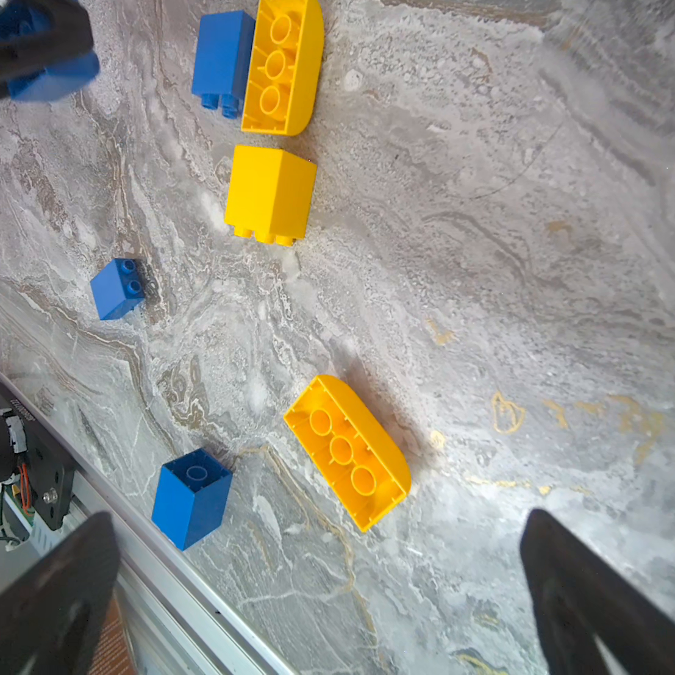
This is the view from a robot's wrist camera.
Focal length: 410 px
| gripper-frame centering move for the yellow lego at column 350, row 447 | 1 in right and 2 in down. |
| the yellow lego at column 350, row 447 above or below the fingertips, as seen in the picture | Above. |
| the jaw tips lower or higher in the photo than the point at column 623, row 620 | Higher. |
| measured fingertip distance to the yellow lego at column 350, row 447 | 4 in. |
